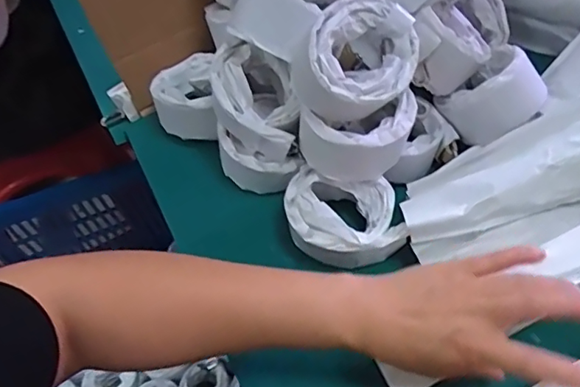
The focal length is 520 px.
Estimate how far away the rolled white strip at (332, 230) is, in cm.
45.6
